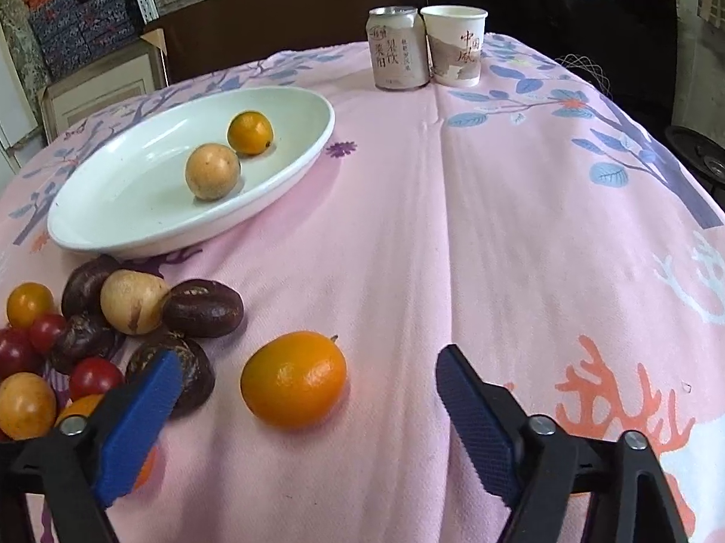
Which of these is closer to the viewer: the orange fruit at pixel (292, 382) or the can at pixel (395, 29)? The orange fruit.
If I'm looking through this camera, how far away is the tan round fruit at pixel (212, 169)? 24.1 cm.
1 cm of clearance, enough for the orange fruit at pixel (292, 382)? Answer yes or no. No.
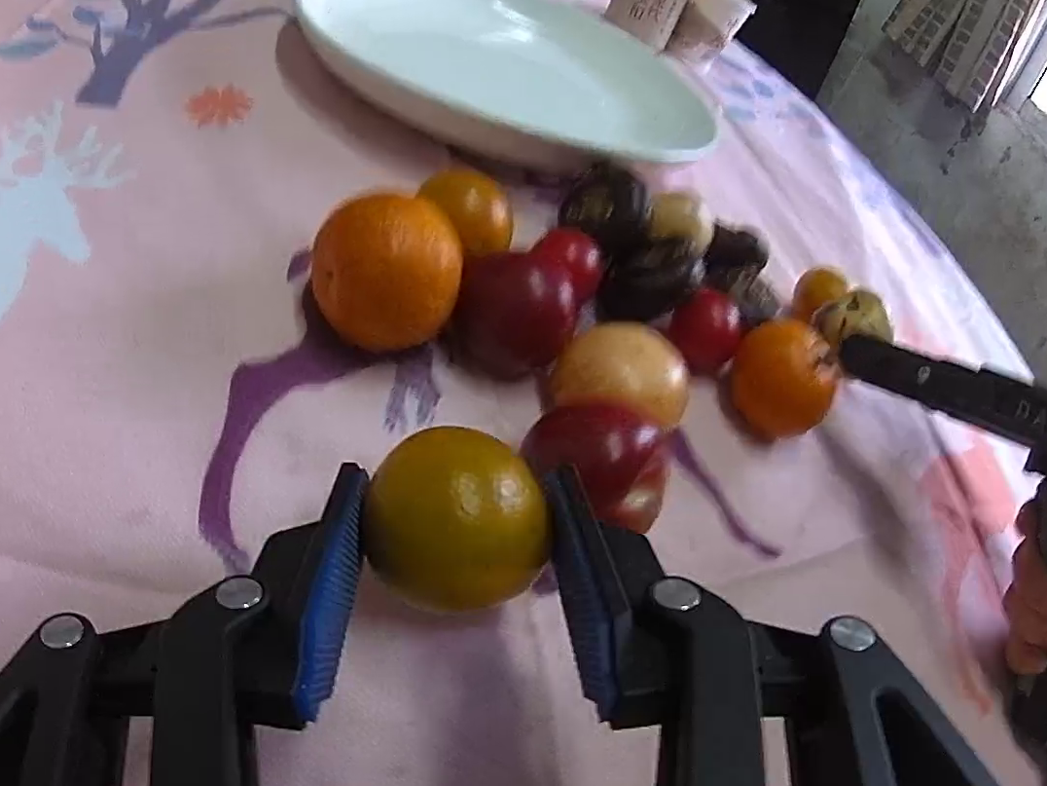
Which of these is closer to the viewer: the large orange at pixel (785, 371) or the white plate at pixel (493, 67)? The large orange.
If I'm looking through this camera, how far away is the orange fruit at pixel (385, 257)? 16.0 cm.
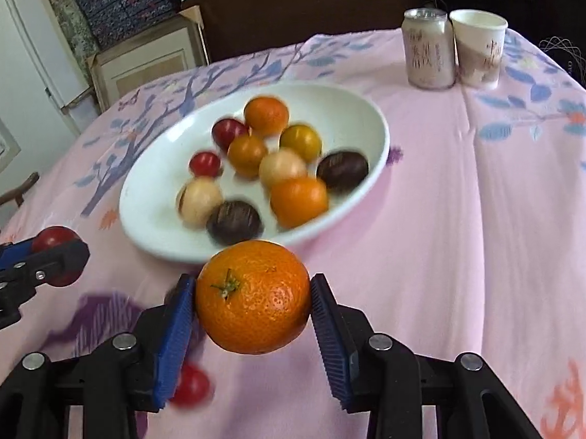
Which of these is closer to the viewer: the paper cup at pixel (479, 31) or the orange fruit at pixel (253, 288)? The orange fruit.
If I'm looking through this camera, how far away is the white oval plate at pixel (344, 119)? 30.0 cm.
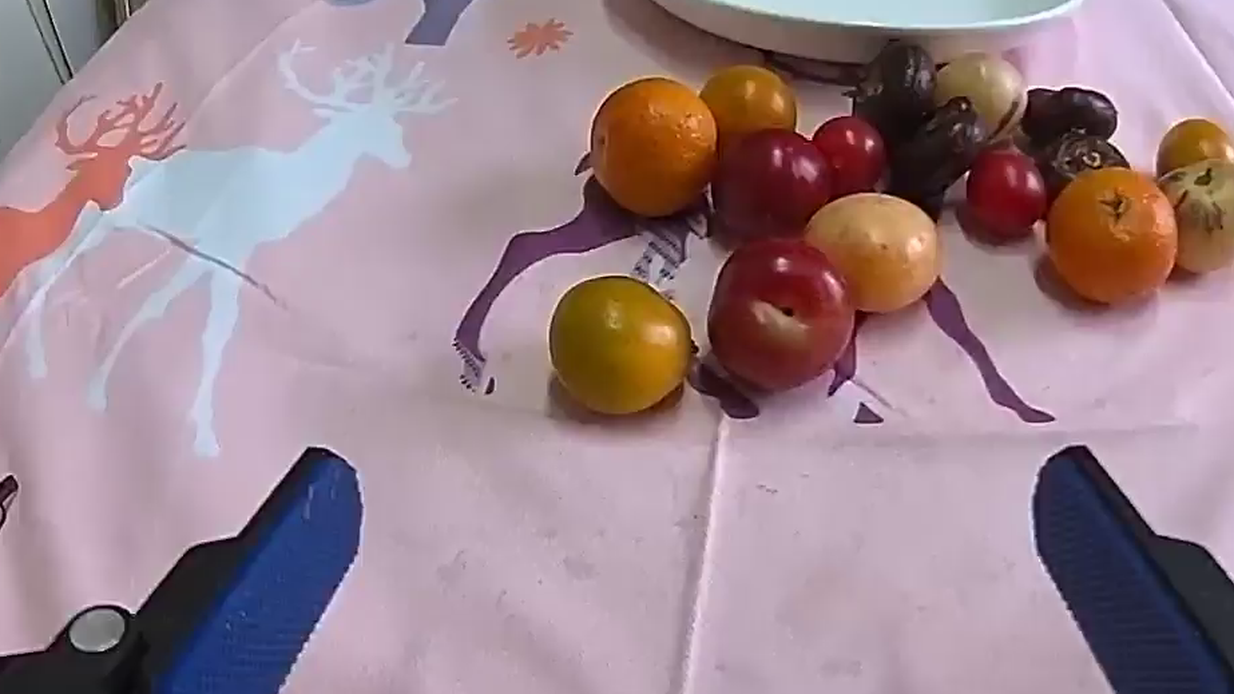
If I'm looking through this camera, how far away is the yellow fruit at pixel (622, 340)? 20.7 cm.
